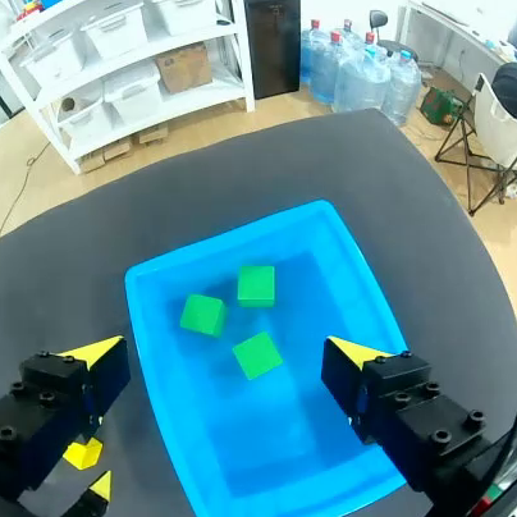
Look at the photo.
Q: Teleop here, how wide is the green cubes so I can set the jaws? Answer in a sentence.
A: It's about 3.4 cm across.
